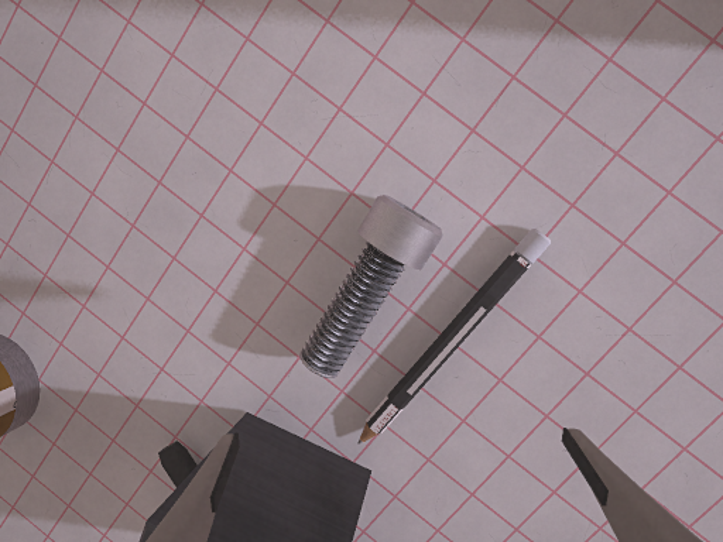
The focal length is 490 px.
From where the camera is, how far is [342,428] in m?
0.235

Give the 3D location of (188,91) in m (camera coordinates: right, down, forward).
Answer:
(-0.079, -0.082, 0.223)

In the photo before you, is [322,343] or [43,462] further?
[43,462]

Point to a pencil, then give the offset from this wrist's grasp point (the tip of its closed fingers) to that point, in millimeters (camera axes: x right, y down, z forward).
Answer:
(456, 332), offset (30, -18, 80)

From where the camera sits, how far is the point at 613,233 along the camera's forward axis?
0.201m

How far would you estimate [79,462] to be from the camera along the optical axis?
10.41 inches

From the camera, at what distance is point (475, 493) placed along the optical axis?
0.749 feet

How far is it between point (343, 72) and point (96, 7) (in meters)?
0.120

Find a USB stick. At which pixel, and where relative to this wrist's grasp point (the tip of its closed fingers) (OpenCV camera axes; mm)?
(177, 462), offset (-102, 52, 115)

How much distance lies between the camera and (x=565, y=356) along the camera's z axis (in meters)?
0.212

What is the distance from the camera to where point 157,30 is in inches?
8.70

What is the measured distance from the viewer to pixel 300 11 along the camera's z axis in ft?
0.686

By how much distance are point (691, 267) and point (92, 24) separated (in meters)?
0.282

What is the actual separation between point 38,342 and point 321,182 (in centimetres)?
17.4

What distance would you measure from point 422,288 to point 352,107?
0.277 feet

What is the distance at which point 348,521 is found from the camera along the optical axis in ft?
0.641

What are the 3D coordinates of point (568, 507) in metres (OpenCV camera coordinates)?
(0.093, 0.107, 0.222)

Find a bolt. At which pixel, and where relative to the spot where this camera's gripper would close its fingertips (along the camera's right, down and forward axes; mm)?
(369,281), offset (-7, -39, 69)

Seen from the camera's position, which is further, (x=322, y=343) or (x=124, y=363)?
(x=124, y=363)

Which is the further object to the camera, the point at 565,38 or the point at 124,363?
the point at 124,363
